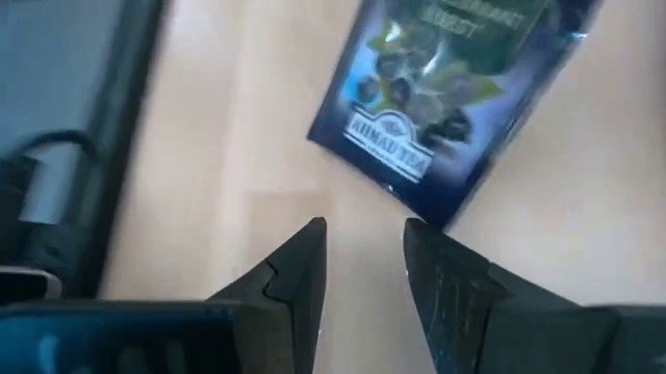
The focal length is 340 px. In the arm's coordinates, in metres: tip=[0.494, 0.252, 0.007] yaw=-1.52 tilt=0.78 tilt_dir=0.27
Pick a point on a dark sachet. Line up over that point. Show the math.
Dark sachet: at (414, 147)
Spot straight below the gripper: (370, 249)
Error right in the picture ≈ 0.017 m
Error up in the picture ≈ 0.027 m
Picture right, in the arm's axes = (cos(yaw), sin(yaw)) = (cos(-1.52), sin(-1.52)) = (0.051, -0.999)
Picture up, in the arm's axes = (-sin(yaw), cos(yaw)) = (0.999, 0.051)
Move = error right · picture right + error up · picture up = 0.017 · (0.051, -0.999) + 0.027 · (0.999, 0.051) = (0.028, -0.016) m
Target = tip + move = (0.494, 0.252) + (0.028, -0.016) = (0.522, 0.236) m
Length of the move = √(0.028² + (-0.016)²) = 0.032 m
Lined up already (within 0.02 m)? 0.032 ≥ 0.02, so no
